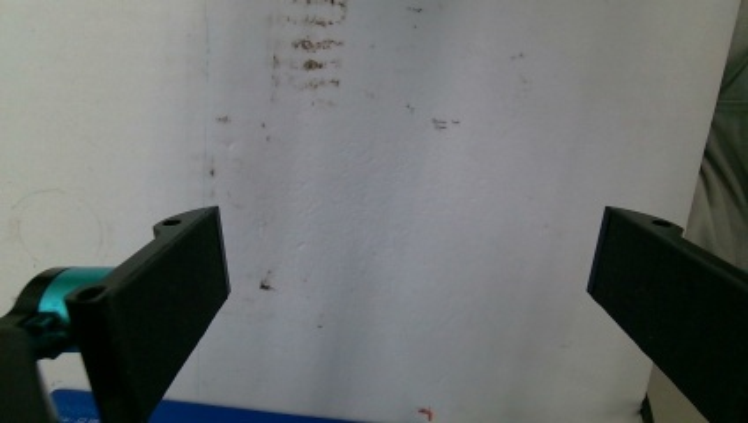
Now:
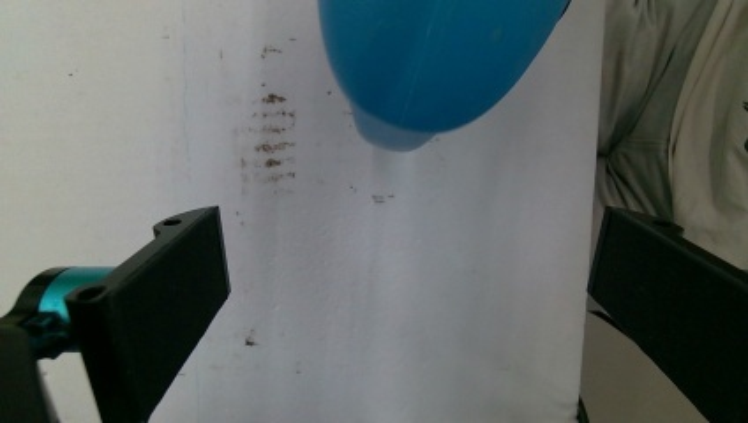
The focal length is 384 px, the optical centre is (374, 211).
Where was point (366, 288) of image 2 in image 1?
[411, 233]
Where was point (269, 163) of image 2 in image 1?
[308, 64]
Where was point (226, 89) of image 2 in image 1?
out of view
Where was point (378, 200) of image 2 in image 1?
[439, 125]
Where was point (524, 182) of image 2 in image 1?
[622, 121]
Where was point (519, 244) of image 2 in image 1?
[604, 198]
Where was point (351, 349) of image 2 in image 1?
[386, 306]
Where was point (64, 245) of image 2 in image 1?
[47, 146]
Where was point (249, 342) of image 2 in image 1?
[265, 286]
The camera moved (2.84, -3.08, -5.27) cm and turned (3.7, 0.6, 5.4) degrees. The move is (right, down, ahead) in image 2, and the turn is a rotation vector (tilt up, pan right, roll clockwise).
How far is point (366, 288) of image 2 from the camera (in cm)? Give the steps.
Match in image 1: (411, 233)
Lens distortion: small
With the camera's turn undone = (411, 233) rotated by (-3.7, -0.6, -5.4) degrees = (410, 255)
Parallax in x = 410 - 366 = 44 px
Pixels from centre = 410 - 374 = 36 px
Depth = (focal length * move right - pixels from centre * move ahead) / parallax = (384 * 2.84 - 36 * (-5.27)) / 44 = (1090.56 - (-189.72)) / 44 = 1280.28 / 44 = 29.1 cm
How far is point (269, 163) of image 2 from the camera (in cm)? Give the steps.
Match in image 1: (308, 64)
Lens distortion: small
With the camera's turn undone = (308, 64) rotated by (-3.7, -0.6, -5.4) degrees = (293, 98)
Parallax in y = 98 - 163 = -65 px
Pixels from centre = 98 - 211 = -113 px
Depth = (focal length * move down - pixels from centre * move ahead) / parallax = (384 * (-3.08) - (-113) * (-5.27)) / (-65) = (-1182.72 - 595.51) / (-65) = -1778.23 / (-65) = 27.4 cm
